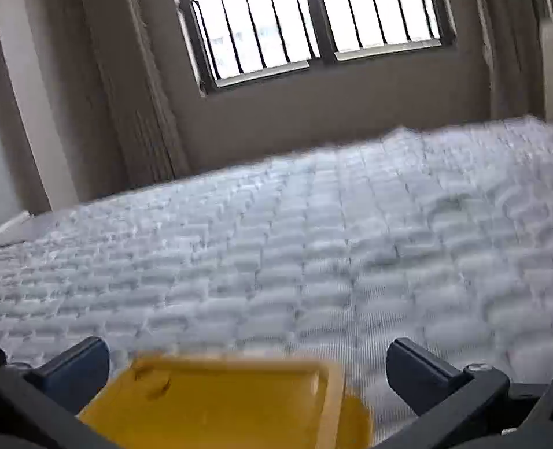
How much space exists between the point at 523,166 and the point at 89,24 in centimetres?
217.3

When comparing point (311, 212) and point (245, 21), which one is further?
point (245, 21)

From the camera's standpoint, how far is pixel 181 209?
3.570ft

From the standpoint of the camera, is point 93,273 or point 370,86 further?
point 370,86

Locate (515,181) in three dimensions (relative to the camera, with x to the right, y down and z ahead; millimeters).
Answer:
(460, -85, 734)

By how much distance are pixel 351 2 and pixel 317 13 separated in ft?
0.611

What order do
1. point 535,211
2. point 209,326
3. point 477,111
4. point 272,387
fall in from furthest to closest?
1. point 477,111
2. point 535,211
3. point 209,326
4. point 272,387

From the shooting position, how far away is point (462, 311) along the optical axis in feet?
1.412

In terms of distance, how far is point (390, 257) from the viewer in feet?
1.951

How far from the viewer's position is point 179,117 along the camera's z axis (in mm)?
2201

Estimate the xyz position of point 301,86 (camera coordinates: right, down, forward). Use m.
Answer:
(0.131, -0.686, 2.077)

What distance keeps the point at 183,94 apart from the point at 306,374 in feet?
6.815

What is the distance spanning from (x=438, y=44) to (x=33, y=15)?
1.999 meters

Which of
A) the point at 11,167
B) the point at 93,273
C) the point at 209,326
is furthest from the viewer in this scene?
the point at 11,167

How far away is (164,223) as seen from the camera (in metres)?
1.013

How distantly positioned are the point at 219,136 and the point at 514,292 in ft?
6.349

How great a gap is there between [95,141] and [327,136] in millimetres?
1183

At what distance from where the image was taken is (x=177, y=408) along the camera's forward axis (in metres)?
0.298

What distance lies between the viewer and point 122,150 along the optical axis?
221.8cm

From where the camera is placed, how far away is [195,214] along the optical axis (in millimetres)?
1025

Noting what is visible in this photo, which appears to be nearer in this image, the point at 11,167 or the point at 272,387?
the point at 272,387

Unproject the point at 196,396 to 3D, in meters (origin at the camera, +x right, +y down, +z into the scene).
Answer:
(-0.060, 0.131, 0.308)

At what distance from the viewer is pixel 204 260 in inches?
28.94
